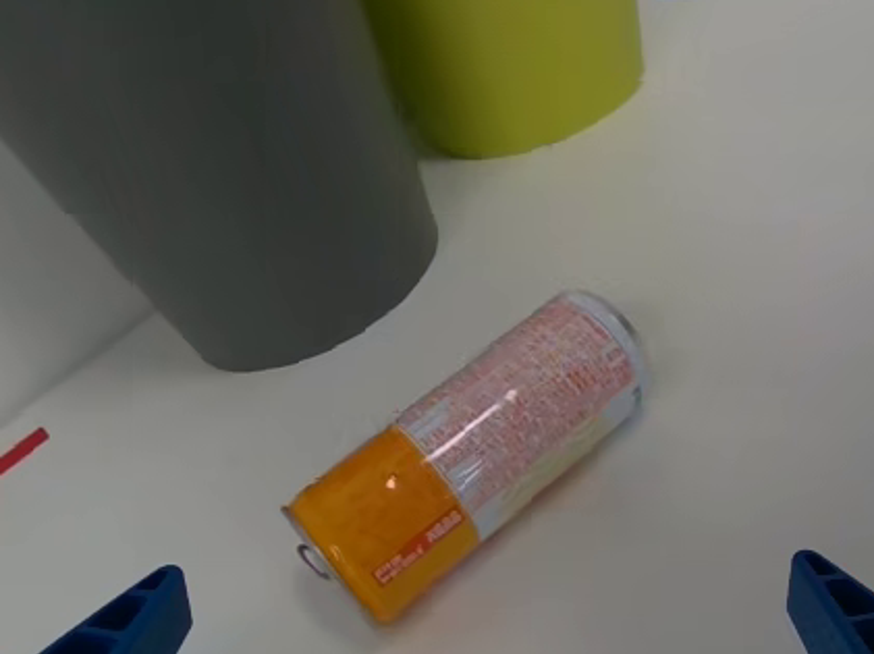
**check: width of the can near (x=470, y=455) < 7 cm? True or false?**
true

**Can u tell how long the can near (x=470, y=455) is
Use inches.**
~5.3 in

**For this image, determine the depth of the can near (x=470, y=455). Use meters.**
~0.265 m

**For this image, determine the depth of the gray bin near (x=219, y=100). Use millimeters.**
~333 mm

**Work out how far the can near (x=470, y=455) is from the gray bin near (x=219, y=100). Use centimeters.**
~18.5 cm

